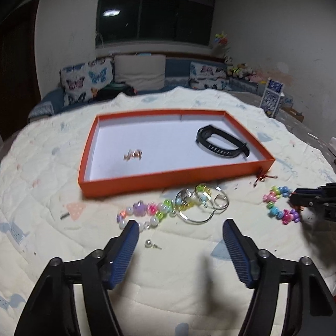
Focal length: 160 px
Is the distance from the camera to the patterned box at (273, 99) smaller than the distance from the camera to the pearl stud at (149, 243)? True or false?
False.
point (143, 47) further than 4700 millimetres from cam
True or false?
False.
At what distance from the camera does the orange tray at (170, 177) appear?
Around 195 millimetres.
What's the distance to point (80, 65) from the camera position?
Around 1272 millimetres.
